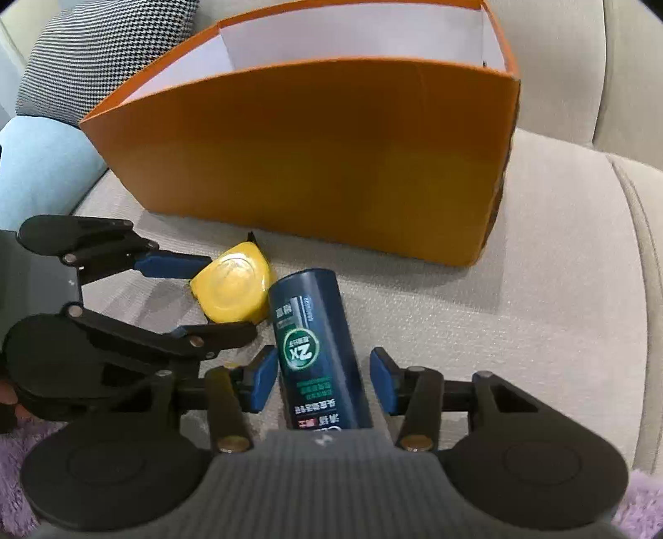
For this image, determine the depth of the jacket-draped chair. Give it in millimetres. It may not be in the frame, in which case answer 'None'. None
Locate the dark blue bottle and estimate the distance from the camera (millimetres). It may not be in the frame, in which case answer 'None'. (319, 349), 128 millimeters
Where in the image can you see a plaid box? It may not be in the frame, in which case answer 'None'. None
Point to the sofa seat. It may not be in the frame, in which case answer 'None'. (539, 291)
